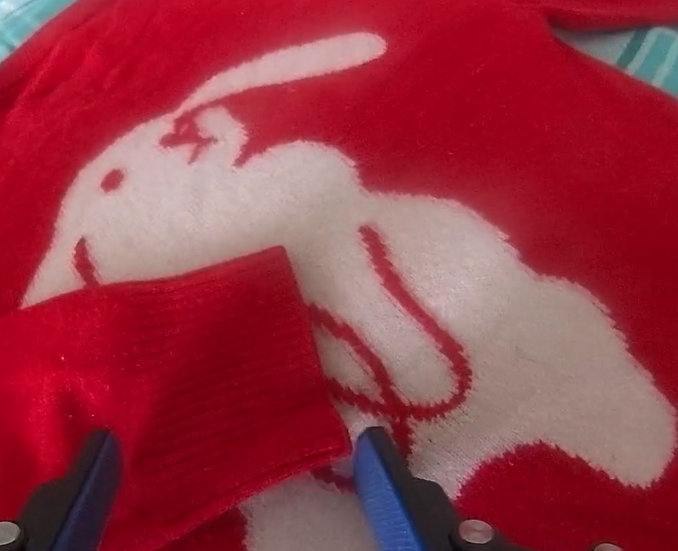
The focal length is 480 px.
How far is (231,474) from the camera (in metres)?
0.10

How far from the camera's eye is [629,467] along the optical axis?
3.88 inches

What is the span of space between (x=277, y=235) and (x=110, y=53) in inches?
5.70

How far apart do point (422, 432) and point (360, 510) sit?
0.077ft

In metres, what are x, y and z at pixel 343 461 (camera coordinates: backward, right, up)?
(-0.107, 0.002, -0.043)

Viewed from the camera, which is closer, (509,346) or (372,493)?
(372,493)

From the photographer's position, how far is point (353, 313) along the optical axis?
12.9 cm

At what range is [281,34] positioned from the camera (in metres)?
0.20

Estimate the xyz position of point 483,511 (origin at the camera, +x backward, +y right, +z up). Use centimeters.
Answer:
(-9.8, 3.5, -5.2)

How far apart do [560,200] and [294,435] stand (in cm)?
10.8

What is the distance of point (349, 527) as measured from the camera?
0.10 meters

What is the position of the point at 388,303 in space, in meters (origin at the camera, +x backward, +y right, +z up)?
(-0.130, 0.013, -0.007)

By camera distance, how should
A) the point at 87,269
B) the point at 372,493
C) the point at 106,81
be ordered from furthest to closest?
the point at 106,81
the point at 87,269
the point at 372,493

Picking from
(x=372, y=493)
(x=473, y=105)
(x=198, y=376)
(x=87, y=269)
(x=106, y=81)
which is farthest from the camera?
(x=106, y=81)

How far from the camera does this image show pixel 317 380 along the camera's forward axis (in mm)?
115

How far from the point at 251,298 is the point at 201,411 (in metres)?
0.03

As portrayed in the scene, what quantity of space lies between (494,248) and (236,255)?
0.08m

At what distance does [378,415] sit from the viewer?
0.374 feet

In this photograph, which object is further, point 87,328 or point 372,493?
point 87,328

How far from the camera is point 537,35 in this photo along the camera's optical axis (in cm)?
18.8

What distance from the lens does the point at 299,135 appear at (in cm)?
16.5

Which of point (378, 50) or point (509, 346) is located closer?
point (509, 346)

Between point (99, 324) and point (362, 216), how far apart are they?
0.08 m
